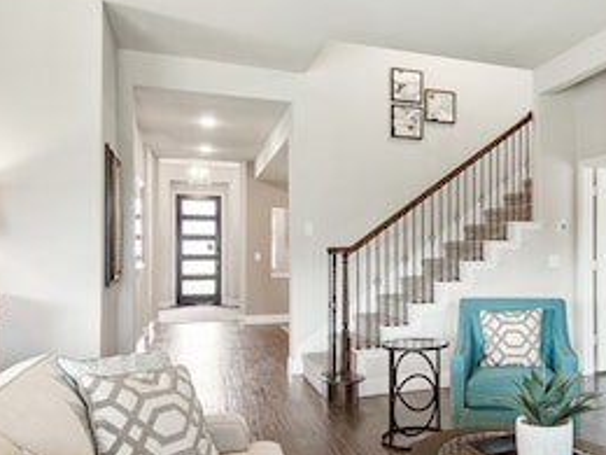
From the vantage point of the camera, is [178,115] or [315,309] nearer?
[315,309]

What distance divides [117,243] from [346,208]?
2.09 meters

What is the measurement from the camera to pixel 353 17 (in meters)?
4.66

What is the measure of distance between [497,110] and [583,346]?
289cm

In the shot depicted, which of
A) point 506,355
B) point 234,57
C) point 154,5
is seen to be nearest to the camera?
point 506,355

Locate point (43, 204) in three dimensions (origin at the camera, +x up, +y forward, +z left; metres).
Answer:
(0.14, 4.74, 1.60)

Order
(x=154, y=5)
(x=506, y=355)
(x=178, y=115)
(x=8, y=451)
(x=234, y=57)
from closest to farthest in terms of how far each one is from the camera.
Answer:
(x=8, y=451) → (x=506, y=355) → (x=154, y=5) → (x=234, y=57) → (x=178, y=115)

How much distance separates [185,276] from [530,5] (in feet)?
33.7

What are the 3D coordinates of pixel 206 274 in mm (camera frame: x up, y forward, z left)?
(-952, 13435, 1728)

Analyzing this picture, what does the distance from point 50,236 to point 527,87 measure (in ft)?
16.2

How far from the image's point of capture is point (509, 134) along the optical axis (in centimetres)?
597

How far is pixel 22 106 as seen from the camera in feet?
15.6

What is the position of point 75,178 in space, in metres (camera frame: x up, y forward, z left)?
(0.32, 4.77, 1.42)

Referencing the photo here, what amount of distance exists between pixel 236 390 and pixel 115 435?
142 inches

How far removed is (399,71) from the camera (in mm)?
6584

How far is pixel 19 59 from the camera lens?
4.79 metres

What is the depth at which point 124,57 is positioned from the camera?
20.3 feet

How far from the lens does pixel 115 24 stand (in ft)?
17.6

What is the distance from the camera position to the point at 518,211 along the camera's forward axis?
6100 millimetres

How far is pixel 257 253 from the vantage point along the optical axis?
1101 cm

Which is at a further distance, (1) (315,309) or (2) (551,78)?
(1) (315,309)

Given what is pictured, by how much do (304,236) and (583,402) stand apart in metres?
4.70

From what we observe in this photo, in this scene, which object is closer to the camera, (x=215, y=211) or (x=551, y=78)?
(x=551, y=78)
